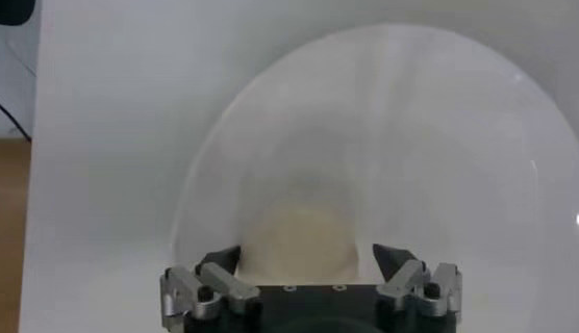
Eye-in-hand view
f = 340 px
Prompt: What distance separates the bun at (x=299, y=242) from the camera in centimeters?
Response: 24.3 centimeters

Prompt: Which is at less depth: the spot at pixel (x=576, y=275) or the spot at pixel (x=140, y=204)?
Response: The spot at pixel (x=140, y=204)

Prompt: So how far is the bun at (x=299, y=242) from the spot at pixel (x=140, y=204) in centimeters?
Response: 11.1 centimeters

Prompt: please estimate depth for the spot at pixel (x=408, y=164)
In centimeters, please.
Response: 25.1 centimeters

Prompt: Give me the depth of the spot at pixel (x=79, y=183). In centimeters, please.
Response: 22.1 centimeters

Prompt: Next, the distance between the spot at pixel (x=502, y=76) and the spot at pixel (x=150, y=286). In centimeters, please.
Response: 28.6 centimeters

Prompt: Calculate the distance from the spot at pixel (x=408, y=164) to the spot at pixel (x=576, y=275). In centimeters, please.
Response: 16.9 centimeters

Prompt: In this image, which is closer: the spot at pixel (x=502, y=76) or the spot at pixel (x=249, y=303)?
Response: The spot at pixel (x=249, y=303)

